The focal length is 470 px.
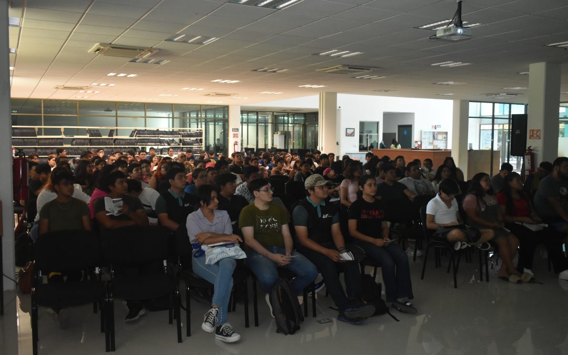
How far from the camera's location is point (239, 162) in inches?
433

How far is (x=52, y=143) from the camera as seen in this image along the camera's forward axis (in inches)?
720

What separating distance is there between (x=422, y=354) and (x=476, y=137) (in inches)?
788

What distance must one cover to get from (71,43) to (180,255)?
5514 millimetres

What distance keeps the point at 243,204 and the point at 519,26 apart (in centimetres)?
477

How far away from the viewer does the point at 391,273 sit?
191 inches

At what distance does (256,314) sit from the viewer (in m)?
4.43

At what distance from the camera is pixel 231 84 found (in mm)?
14969

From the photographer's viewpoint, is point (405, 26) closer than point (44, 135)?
Yes

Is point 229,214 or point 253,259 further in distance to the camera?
point 229,214

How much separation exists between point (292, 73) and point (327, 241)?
807cm

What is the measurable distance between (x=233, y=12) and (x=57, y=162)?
597cm

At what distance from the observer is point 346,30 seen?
23.6ft

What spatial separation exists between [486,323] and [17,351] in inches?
163

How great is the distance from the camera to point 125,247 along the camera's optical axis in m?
4.26

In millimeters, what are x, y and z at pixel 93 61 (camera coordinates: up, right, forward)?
(2498, -4087, 10109)

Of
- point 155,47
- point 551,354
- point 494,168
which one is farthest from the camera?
point 494,168

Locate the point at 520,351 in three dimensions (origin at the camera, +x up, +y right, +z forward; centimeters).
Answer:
(-144, 196, 391)

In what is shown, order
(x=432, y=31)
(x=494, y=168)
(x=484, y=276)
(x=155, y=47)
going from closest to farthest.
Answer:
1. (x=484, y=276)
2. (x=432, y=31)
3. (x=155, y=47)
4. (x=494, y=168)

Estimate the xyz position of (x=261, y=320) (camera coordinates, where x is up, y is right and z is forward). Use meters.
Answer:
(-1.38, -0.22, 4.53)

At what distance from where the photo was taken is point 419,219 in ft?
22.7

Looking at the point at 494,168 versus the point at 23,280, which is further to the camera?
the point at 494,168

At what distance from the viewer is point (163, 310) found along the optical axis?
15.5 feet
